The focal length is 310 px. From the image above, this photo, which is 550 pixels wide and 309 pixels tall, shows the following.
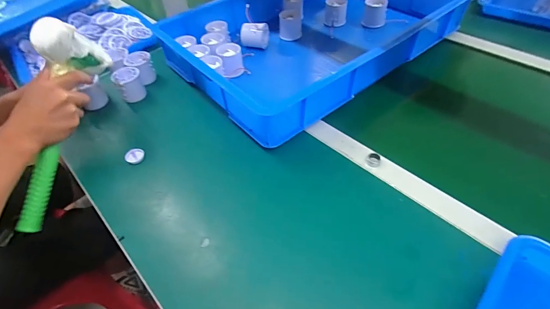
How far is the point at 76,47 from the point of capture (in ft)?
1.57

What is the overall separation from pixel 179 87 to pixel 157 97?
5.3 centimetres

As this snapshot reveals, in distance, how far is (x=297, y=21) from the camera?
754 millimetres

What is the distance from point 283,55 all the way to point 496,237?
1.768 ft

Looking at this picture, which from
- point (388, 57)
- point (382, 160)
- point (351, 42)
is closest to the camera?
point (382, 160)

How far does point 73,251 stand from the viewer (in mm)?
731

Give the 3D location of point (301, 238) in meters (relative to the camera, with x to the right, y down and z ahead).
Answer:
(0.039, 0.125, 0.456)

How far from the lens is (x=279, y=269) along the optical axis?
43.4 cm

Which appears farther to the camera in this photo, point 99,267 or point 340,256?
point 99,267

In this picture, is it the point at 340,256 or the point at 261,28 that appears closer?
the point at 340,256

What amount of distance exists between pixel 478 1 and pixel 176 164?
0.81 metres

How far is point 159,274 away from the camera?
40.0 centimetres

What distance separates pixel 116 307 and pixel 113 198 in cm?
57.6

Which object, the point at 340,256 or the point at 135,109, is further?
the point at 135,109

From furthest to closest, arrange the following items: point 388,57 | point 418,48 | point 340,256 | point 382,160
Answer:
point 418,48 > point 388,57 > point 382,160 > point 340,256

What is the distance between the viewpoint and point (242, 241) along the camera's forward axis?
18.00 inches

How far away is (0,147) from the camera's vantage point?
41.6 cm

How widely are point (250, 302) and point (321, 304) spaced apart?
92 millimetres

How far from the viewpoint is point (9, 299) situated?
0.64m

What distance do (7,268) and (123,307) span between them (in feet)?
1.14

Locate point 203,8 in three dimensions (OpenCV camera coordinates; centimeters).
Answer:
(-16.3, -33.3, 71.5)

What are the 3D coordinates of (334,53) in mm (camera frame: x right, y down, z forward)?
(136, -230, 722)

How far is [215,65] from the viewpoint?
63.1 centimetres
